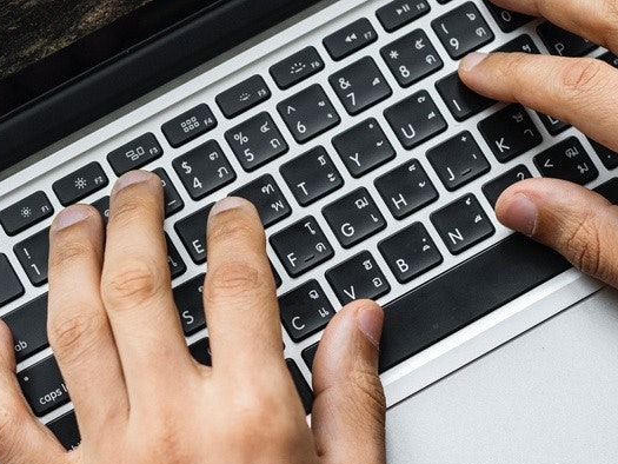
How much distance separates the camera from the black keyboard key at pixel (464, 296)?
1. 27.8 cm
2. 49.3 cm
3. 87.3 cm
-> 2.
